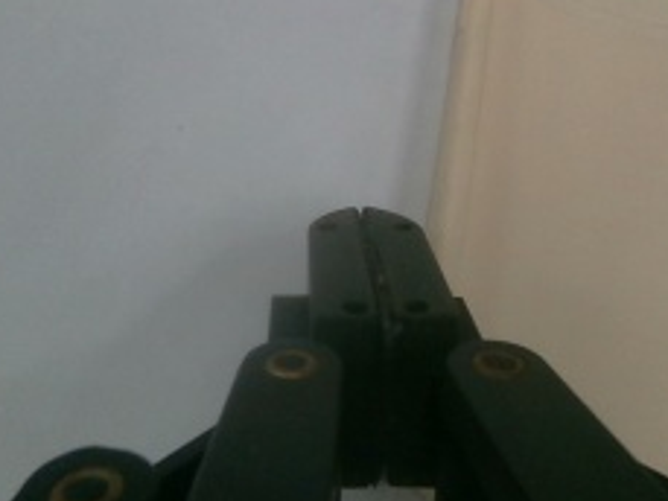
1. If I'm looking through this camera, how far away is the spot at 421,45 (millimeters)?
The depth is 137 millimeters.
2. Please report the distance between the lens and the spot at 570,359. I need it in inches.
4.3 inches from the camera.
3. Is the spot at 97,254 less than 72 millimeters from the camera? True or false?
False.
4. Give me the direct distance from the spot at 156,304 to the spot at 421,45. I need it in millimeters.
Close to 79 millimeters.
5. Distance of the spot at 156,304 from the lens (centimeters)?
10.8 centimeters, roughly.
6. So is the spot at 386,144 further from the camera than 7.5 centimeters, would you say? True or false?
True.
